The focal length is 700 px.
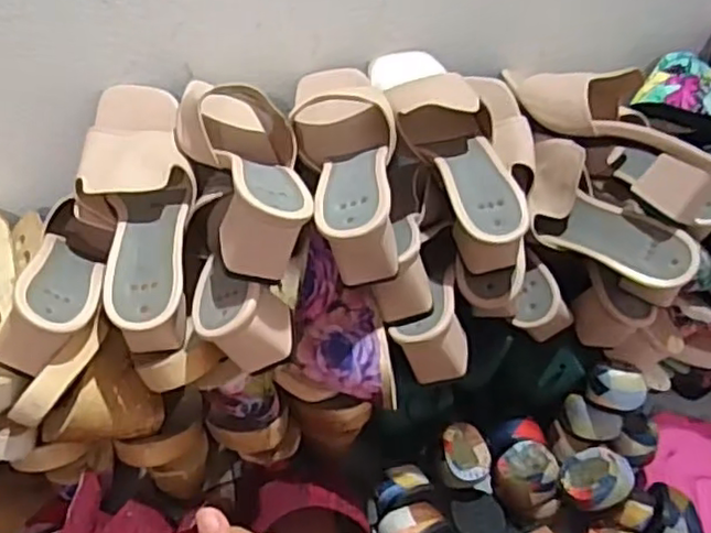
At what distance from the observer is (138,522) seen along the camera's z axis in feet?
1.851

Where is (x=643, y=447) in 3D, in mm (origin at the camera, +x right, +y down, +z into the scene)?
(281, 179, 726)

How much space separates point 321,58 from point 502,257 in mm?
254

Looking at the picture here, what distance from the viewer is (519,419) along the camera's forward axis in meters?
0.743

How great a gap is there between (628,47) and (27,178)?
658 mm

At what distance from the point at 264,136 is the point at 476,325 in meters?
0.267

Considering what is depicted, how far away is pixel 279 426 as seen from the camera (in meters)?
0.622

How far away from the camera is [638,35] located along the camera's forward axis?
0.812 meters

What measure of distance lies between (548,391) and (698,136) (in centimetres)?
35.6

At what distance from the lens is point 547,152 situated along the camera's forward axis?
26.57 inches

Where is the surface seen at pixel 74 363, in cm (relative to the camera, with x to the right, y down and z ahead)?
(-20.6, 7.1, 49.8)

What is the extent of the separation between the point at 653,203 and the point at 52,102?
53.5cm

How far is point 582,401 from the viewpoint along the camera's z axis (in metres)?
0.705

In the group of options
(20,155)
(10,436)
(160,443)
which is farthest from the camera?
(20,155)

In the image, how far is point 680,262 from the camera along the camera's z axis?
0.622 meters

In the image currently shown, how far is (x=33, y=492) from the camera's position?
0.596 m

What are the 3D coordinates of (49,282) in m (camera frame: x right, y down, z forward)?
(-0.229, 0.012, 0.506)

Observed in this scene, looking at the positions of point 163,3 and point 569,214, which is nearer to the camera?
point 163,3

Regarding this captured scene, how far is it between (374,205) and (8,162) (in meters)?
0.357

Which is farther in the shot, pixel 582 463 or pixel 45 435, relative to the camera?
pixel 582 463

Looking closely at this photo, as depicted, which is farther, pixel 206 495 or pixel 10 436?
pixel 206 495

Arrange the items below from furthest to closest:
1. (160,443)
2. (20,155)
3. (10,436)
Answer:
(20,155) → (160,443) → (10,436)

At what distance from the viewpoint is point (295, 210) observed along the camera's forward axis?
0.473 m
